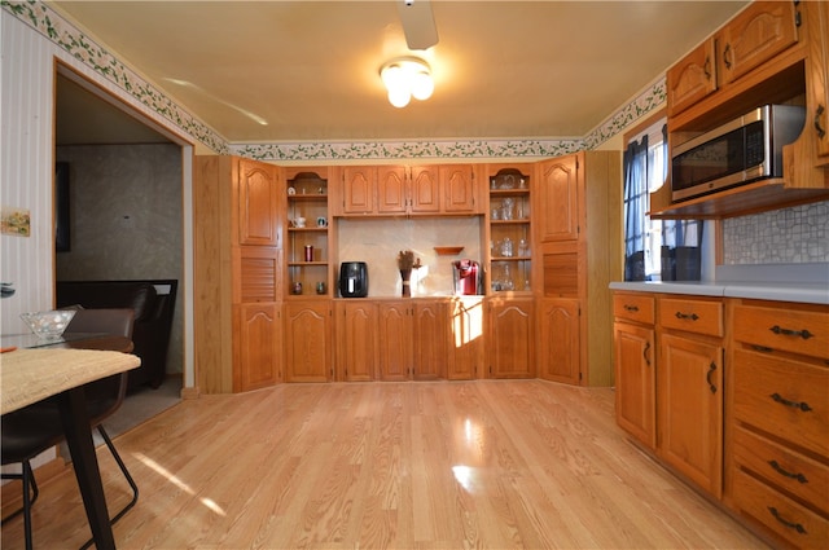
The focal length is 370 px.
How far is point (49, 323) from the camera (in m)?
1.469
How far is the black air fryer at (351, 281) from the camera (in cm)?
376.6
